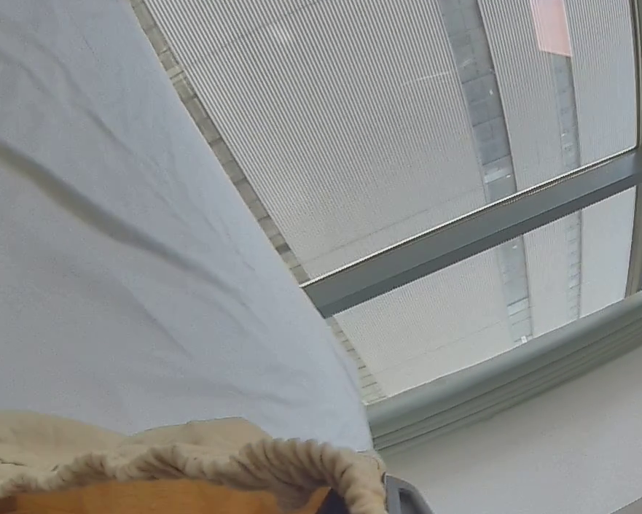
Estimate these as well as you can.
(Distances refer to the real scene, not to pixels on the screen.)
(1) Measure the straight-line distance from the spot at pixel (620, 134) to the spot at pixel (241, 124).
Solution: 1.54 metres
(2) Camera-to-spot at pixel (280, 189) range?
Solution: 1.33 metres
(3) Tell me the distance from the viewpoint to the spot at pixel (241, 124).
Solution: 1.19 metres
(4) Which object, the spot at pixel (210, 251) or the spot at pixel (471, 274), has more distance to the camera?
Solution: the spot at pixel (471, 274)
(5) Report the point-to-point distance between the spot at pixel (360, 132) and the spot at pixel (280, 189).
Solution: 0.34 metres
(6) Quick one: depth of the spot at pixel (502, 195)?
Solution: 1.41 metres
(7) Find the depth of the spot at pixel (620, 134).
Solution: 1.30 metres
